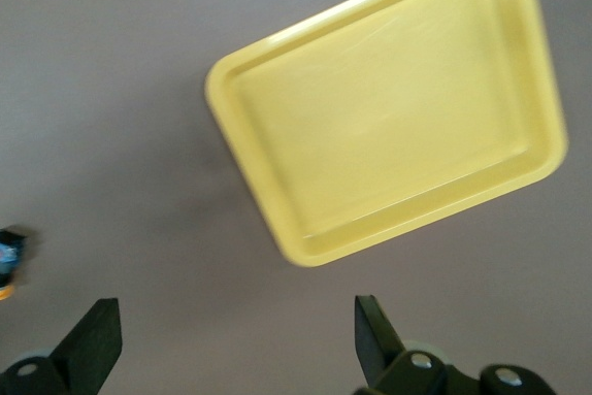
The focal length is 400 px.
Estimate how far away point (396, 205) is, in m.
0.477
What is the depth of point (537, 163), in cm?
44.1
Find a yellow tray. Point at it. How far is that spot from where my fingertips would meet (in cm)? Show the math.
Where the fingertips would meet: at (238, 304), depth ≈ 16.4 cm
Yellow tray: at (396, 107), depth ≈ 44.2 cm
Forward = object depth − fingertip depth = 44.2 − 16.4 = 27.8 cm
Right of the fingertips ≈ 15.7 cm
Down from the fingertips ≈ -11.7 cm
Total distance = √(forward² + right² + down²) = √(27.8² + 15.7² + (-11.7)²) = 34.0 cm
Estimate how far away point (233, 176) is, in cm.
46.6
